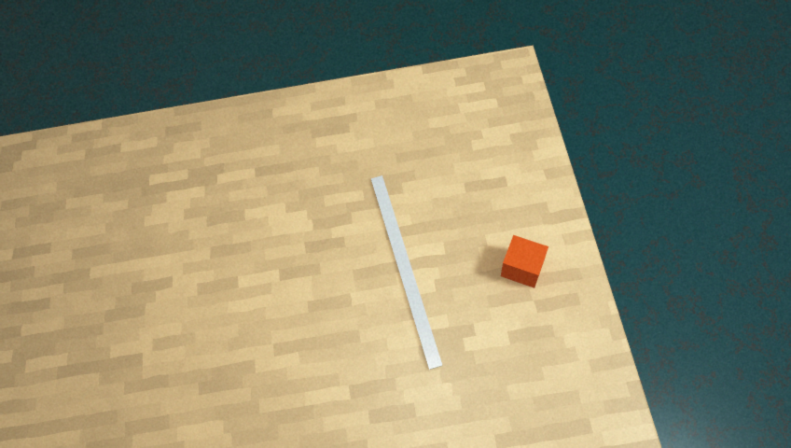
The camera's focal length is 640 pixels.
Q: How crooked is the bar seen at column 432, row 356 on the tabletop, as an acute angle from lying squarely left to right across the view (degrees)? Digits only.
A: 74
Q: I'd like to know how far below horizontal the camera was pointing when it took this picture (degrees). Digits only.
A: 63
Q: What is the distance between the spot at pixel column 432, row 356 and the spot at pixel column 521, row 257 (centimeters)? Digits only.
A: 15
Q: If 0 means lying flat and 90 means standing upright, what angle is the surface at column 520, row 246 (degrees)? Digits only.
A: 0
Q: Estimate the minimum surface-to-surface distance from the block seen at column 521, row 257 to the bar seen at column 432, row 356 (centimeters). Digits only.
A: 10
